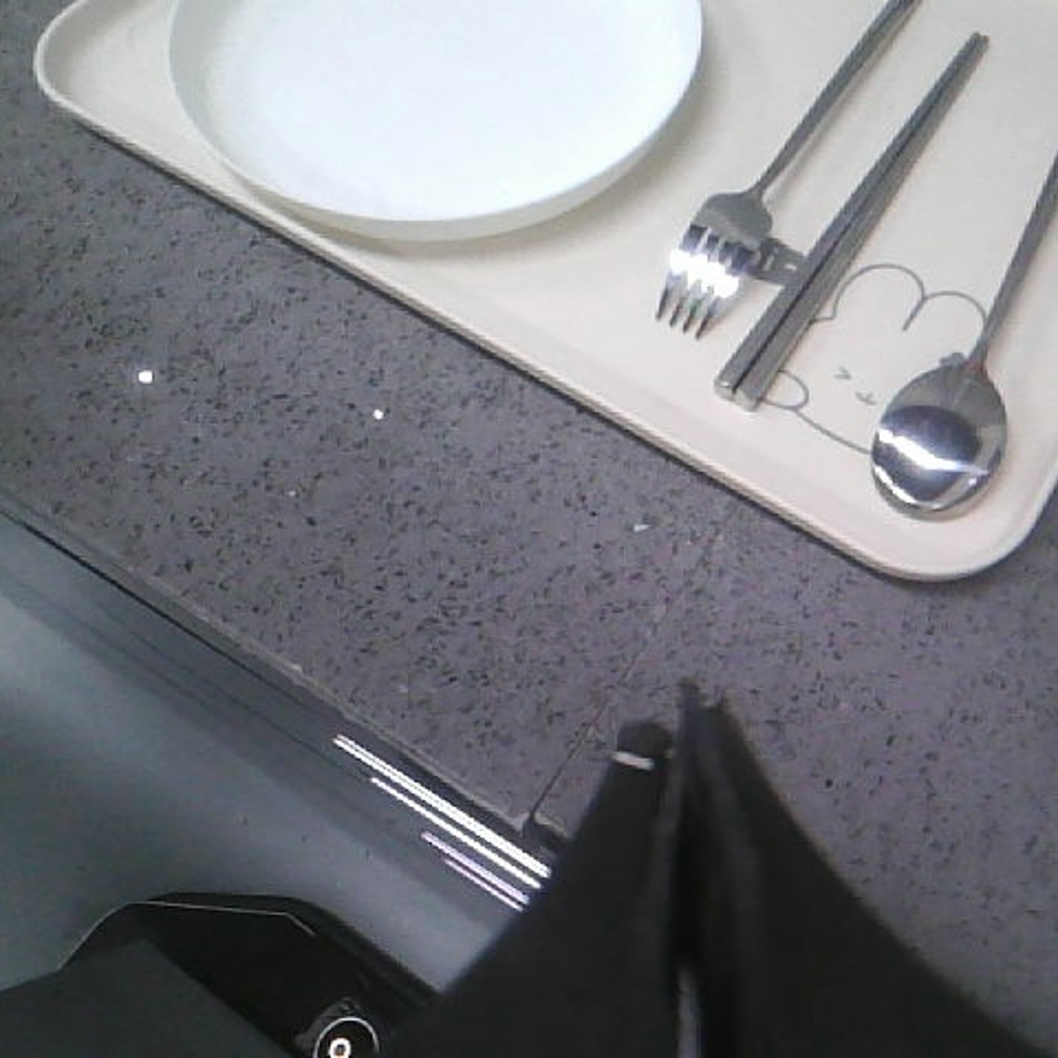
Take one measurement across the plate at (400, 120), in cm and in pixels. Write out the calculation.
Physical span ~ 16.1 cm
Edge pixels: (192, 119), (666, 119)
Apparent span = 666 - 192 = 474 px
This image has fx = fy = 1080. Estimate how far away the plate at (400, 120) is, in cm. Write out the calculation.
Depth = focal length * physical span / apparent span = 1080 * 16.1 / 474 = 36.7 cm
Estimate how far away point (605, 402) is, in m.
0.32
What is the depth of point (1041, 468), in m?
0.32
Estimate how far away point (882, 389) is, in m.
0.34
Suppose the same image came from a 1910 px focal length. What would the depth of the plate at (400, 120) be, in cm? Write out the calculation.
Depth = focal length * physical span / apparent span = 1910 * 16.1 / 474 = 64.9 cm
